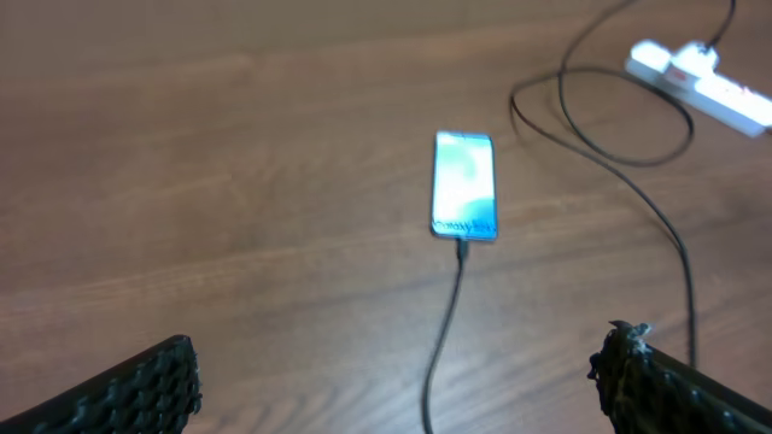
In gripper-forward terms, how far away is the phone from the tips (centimeters)? Leave out the unit. 39.4
For alignment with the phone, is a left correction of the hand required? Nope.
